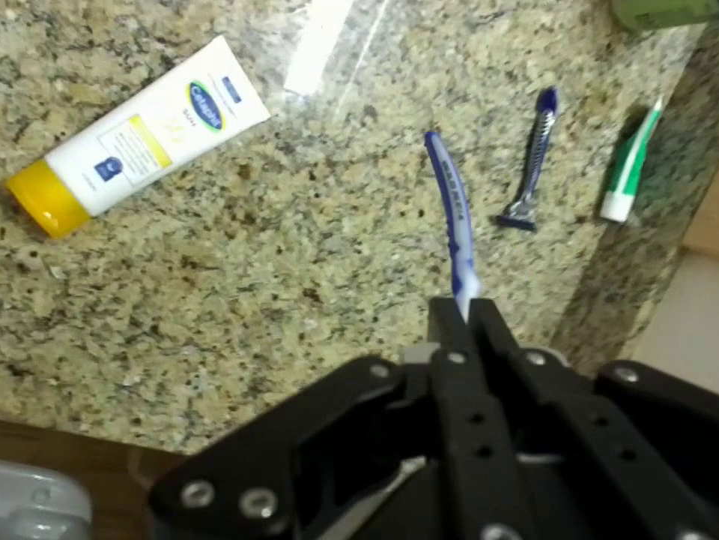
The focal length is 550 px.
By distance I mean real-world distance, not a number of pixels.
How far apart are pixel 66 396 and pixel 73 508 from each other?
73.8cm

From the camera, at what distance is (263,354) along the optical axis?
448 mm

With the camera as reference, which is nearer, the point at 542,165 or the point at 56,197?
the point at 56,197

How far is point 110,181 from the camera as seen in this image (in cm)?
34.6

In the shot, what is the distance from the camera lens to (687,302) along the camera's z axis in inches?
18.55

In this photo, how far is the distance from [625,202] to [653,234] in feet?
0.130

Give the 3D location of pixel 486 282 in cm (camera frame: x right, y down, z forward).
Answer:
(11.9, 1.2, 51.4)

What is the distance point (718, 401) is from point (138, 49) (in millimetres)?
368

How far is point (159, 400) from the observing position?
0.427 metres

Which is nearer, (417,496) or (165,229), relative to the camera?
(417,496)

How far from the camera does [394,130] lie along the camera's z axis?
43.8 cm

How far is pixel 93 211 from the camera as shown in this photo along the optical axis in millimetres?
351

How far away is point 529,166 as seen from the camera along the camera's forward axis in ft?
1.598

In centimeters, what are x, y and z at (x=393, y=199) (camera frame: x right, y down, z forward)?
(2.8, -5.8, 45.5)

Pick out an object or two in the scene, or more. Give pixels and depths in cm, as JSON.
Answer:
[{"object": "sunscreen tube", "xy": [137, 142], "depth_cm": 34.9}, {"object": "table", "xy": [190, 338], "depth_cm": 42.2}, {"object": "razor", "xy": [535, 162], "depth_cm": 48.5}]

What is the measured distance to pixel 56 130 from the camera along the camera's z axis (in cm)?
35.2

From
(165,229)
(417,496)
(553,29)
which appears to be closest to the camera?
(417,496)

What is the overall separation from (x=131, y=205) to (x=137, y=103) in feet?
0.229
